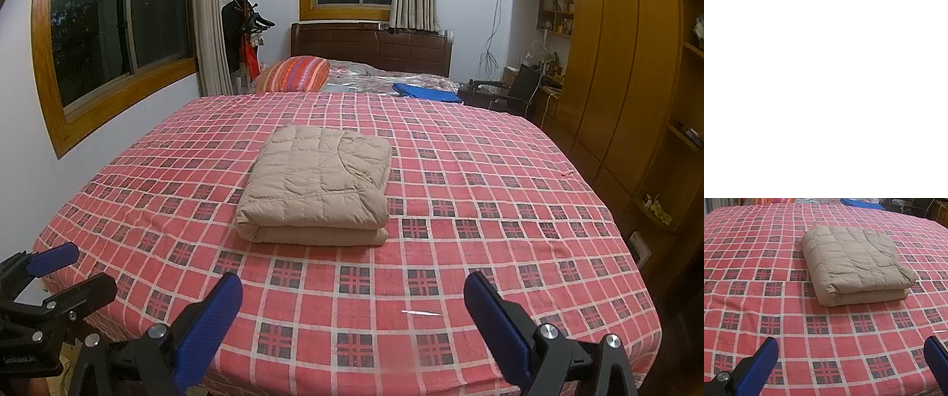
Input: What is the distance between the camera and the beige quilted garment located at 855,264 in cm?
Output: 37.9
Input: Which is further off, the red checked sheet located at 733,274 or the point at 790,254?
Output: point at 790,254
Input: What distance separates the point at 881,350 from the camera in cm?
Output: 32.0
Input: The point at 791,249 is how far from the camera in cm?
Output: 55.8
Input: The point at 767,271 — depth in cm?
Output: 47.2
Input: Need the closer of the point at 740,379 and the point at 713,283 to the camera.
Output: point at 740,379
Input: At what distance from the camera does the point at 824,289 appear in cm?
Output: 34.9
Input: How far is the point at 824,289 away from the red checked sheet located at 733,274 in cm?
Output: 28.2
